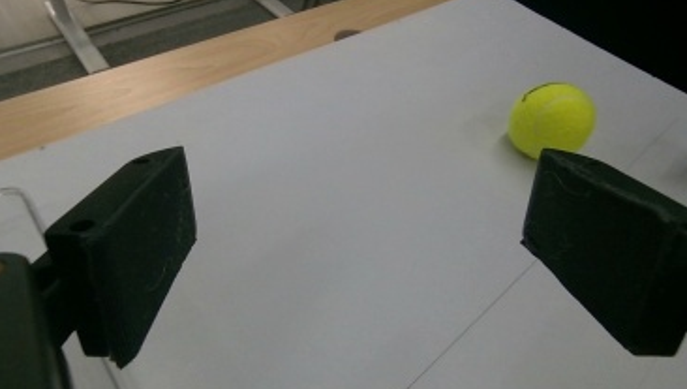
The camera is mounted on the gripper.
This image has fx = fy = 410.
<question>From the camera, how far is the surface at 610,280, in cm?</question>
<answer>7.6 centimeters</answer>
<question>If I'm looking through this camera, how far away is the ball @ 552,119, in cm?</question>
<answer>33.2 centimeters</answer>
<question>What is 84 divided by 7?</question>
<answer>84 divided by 7 is 12.</answer>
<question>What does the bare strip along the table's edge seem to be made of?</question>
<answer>It seems to be made of wood or a wood-look laminate.</answer>
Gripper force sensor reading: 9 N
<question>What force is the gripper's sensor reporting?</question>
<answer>The gripper's sensor is reporting a force of 9 N.</answer>
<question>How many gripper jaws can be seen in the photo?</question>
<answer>Two jaws</answer>
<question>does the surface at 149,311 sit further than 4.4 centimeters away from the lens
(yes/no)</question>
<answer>yes</answer>
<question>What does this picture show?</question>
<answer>A robot gripper's two dark jaws are held open over a white-covered table, with a bright yellow-green tennis ball near the right jaw.</answer>
